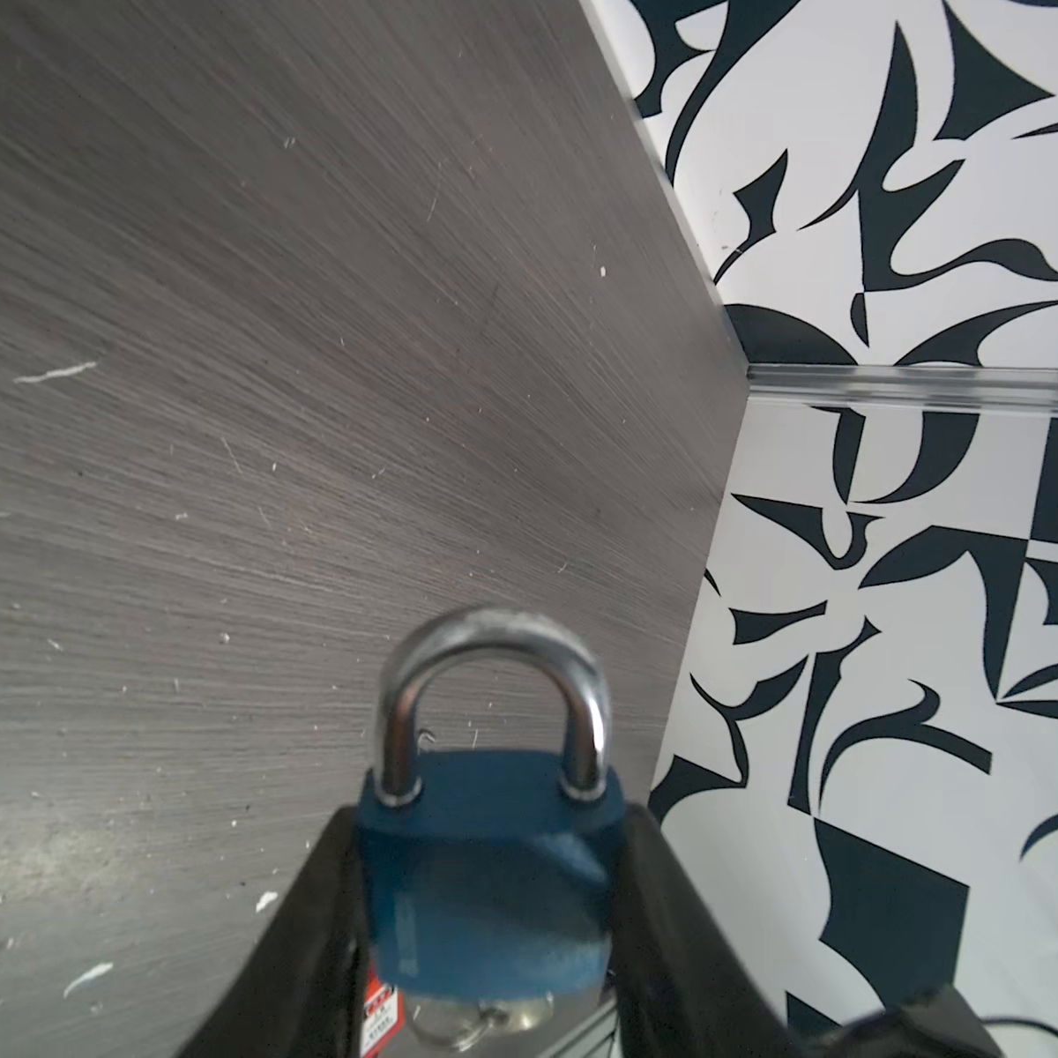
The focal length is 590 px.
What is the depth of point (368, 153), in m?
0.272
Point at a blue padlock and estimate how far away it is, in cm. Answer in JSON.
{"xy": [489, 831], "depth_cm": 8.0}
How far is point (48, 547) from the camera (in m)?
0.198
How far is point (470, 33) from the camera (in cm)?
30.9
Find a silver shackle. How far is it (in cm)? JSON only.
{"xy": [472, 633], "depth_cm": 7.3}
